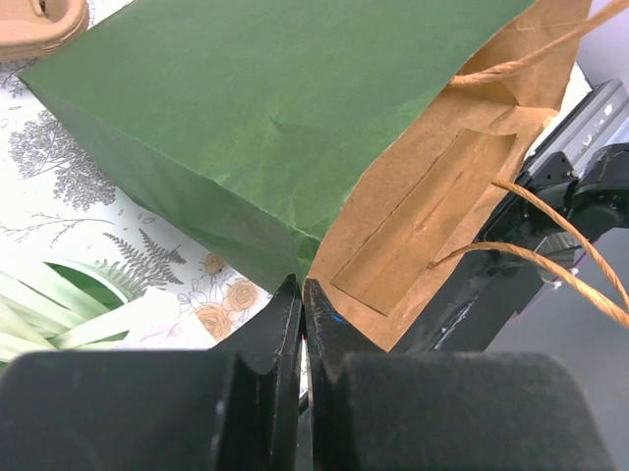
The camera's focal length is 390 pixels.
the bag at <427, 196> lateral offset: right 0.080 m
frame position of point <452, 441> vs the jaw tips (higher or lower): lower
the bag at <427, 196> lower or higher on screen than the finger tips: higher
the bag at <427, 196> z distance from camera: 0.255 m
